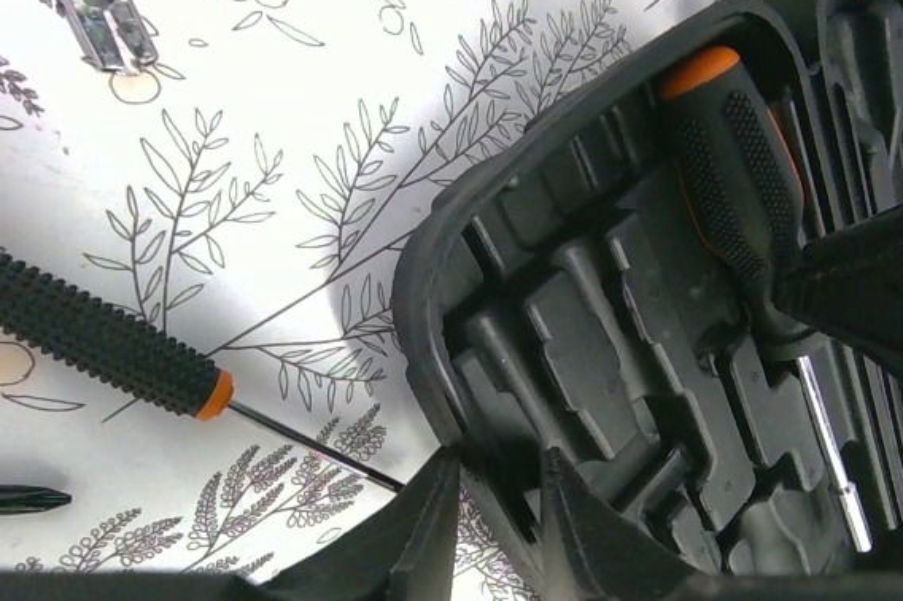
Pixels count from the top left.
lateral gap from the jaws to the large screwdriver at (728, 150) (centimetres): right 6.2
TCP lateral offset to the tool case at (566, 312) (centimetres): right 1.7
the tool case at (566, 312) z-depth (centimetres): 14.7
forward distance from the fingertips along the tool axis to the large screwdriver at (728, 150) (centimetres): 7.1
